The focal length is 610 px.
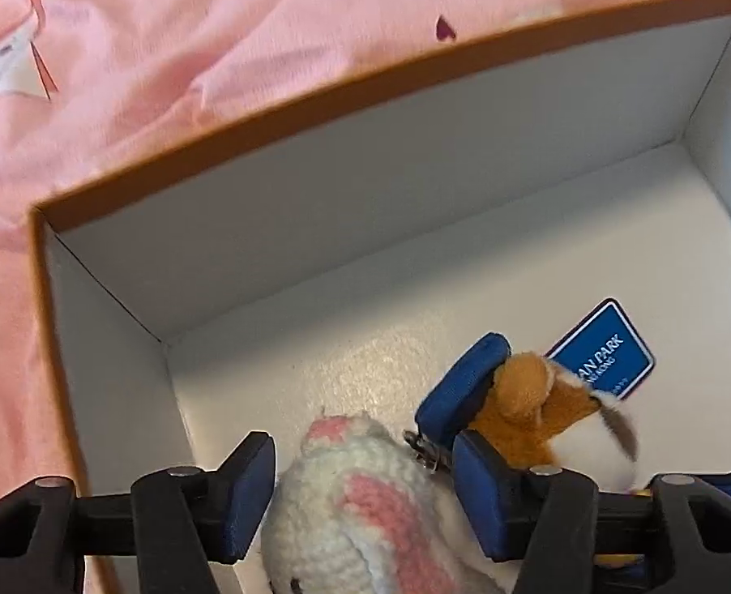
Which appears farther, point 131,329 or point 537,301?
point 537,301

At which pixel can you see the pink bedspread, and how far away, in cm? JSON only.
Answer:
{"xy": [203, 5], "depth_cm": 34.1}

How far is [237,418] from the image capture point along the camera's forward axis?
25.2 cm

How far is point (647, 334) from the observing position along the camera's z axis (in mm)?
256

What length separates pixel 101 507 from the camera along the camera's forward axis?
90mm

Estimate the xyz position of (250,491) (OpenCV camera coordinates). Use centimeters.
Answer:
(-2.3, 3.9, 11.5)

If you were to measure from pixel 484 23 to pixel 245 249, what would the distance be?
0.554 feet

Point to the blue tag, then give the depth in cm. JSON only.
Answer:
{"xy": [604, 349], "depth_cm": 25.3}

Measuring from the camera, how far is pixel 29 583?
0.06 m

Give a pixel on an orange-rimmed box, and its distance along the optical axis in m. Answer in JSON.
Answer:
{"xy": [368, 84], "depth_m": 0.180}

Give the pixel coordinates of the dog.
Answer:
(544, 410)

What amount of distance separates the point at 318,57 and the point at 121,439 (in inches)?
7.86

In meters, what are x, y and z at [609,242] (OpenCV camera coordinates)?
(0.117, -0.026, 0.275)

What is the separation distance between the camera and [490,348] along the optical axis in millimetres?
197

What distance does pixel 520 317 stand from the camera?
0.26 m

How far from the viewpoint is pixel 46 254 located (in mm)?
165

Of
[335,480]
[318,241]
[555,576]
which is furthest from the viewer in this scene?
[318,241]

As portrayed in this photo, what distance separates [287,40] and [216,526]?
257mm

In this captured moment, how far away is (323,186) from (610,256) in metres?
0.14

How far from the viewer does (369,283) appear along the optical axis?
273 mm

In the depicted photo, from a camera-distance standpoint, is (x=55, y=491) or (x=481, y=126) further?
(x=481, y=126)
